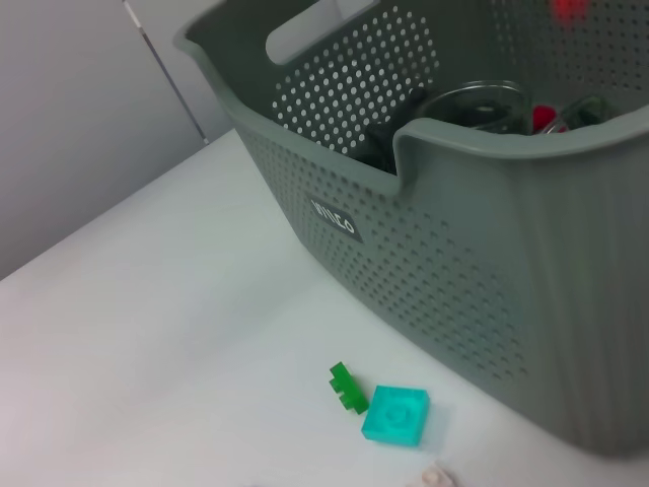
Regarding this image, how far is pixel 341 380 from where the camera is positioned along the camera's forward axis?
38.2cm

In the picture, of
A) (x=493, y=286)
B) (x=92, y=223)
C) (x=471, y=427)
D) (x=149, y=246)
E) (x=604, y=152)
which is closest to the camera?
(x=604, y=152)

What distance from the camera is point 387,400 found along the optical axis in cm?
36.3

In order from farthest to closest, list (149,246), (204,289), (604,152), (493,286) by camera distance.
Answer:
1. (149,246)
2. (204,289)
3. (493,286)
4. (604,152)

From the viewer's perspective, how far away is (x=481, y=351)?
1.008ft

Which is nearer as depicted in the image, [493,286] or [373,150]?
[493,286]

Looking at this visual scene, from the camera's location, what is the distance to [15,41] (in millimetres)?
714

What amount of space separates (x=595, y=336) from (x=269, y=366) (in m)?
0.252

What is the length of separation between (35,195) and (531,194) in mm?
746

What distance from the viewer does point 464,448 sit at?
0.334 meters

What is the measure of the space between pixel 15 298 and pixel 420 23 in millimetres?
489

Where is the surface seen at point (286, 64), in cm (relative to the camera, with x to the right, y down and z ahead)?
(-3.5, -14.5, 49.0)

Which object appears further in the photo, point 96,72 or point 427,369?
point 96,72

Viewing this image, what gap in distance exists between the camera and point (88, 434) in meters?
0.454

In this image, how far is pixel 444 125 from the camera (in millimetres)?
204

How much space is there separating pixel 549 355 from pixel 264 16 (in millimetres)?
331

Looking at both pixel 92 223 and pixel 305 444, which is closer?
pixel 305 444

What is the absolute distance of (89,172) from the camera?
0.813 meters

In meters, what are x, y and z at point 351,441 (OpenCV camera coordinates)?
(0.012, 0.115, 0.364)

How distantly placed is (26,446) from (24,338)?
144mm

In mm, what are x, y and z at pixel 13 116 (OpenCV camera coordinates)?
(-381, -157, 745)

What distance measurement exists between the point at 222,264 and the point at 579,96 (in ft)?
1.086

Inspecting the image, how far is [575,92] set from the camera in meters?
0.502
